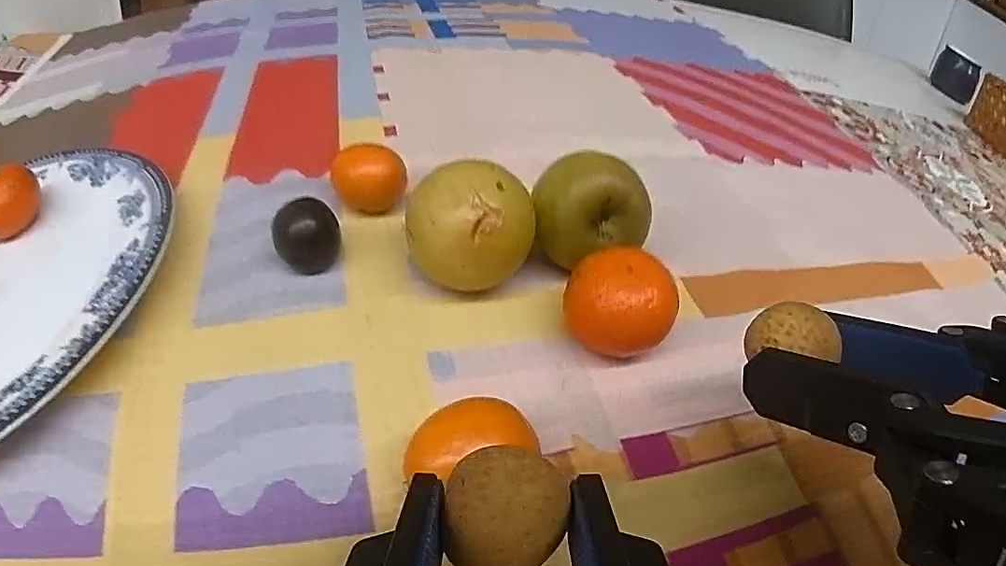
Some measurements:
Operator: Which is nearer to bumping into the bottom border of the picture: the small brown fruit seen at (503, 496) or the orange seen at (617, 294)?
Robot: the small brown fruit
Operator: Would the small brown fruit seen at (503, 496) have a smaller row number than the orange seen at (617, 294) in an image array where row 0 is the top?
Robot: no
